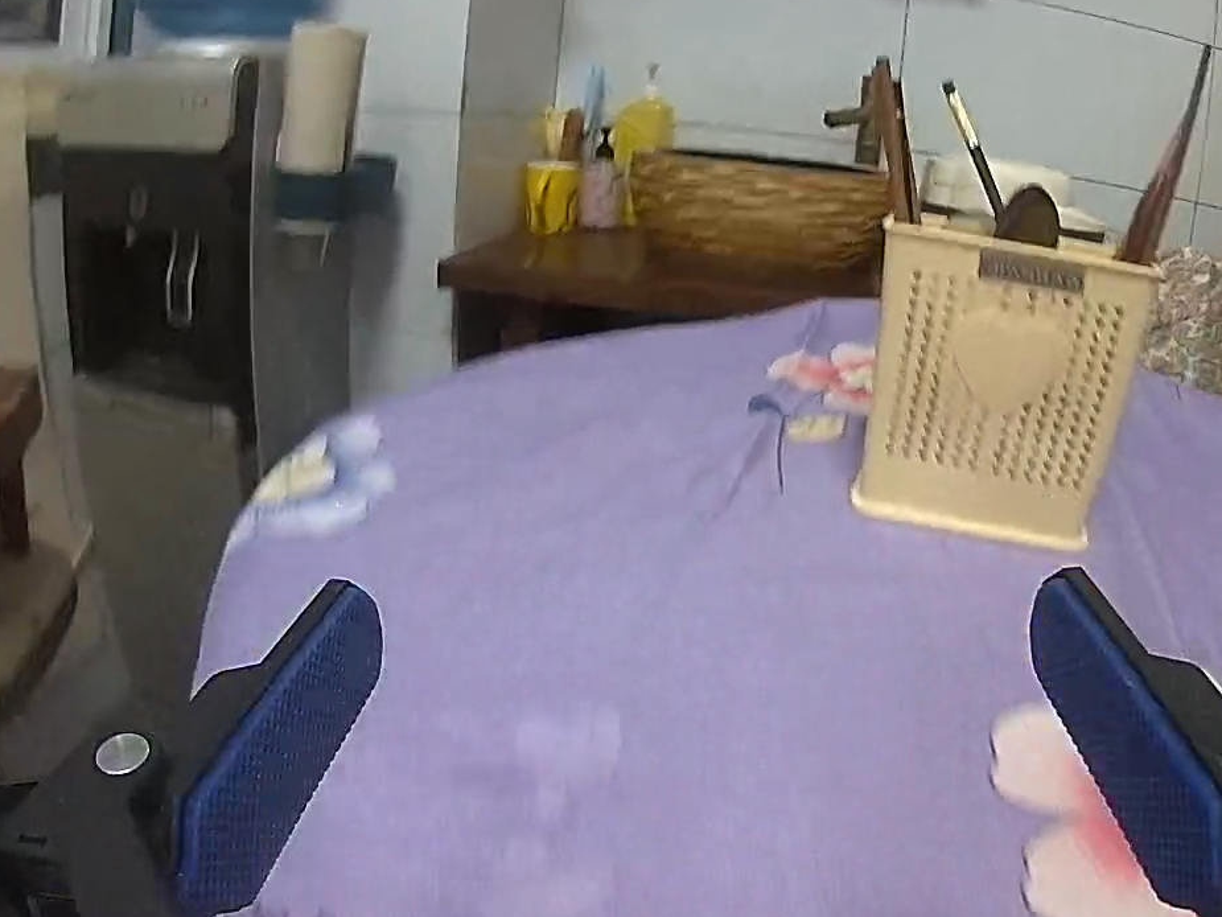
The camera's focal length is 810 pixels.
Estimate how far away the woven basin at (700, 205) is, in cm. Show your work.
Physical size ~ 12.3 cm
Edge pixels: (753, 259), (762, 157)
Apparent size = sqrt((762 - 753)**2 + (259 - 157)**2) = 102 px
Distance = focal length * physical size / apparent size = 810 * 12.3 / 102 = 97.7 cm
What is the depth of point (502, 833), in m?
0.201
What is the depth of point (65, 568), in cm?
43.9
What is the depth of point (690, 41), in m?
1.313
